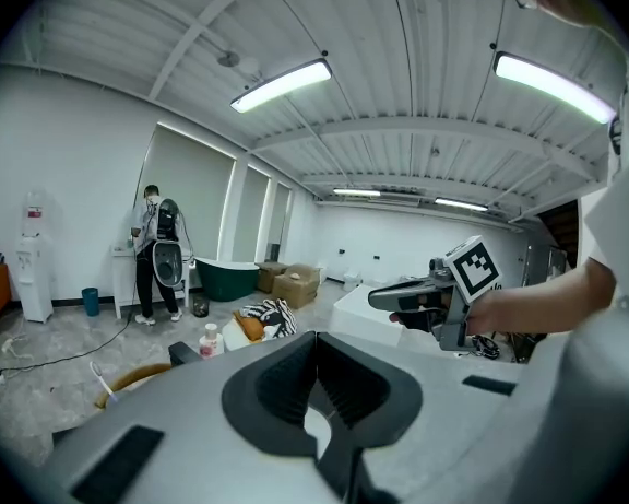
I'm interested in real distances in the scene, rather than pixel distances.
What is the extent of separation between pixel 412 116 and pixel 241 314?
2.834 m

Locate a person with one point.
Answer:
(145, 278)

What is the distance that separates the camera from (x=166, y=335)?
1244 mm

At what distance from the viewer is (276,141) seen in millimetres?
2375

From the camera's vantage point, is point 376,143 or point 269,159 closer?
point 376,143

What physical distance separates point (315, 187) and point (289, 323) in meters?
4.063

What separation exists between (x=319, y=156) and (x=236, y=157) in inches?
62.57

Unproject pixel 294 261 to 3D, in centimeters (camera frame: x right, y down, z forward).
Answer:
(-58.4, 28.4, 473.2)

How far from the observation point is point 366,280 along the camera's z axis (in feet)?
15.419

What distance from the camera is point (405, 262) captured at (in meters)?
4.241

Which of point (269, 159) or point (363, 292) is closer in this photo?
point (363, 292)

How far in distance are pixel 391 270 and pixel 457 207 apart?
2517 millimetres

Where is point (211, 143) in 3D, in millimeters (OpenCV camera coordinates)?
(-1722, -1825, 2210)

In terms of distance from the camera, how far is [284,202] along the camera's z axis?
422.7cm

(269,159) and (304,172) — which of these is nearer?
(269,159)

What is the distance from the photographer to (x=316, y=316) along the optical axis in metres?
2.555

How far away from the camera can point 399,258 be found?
4.319 metres

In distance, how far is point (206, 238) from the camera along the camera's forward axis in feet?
8.604
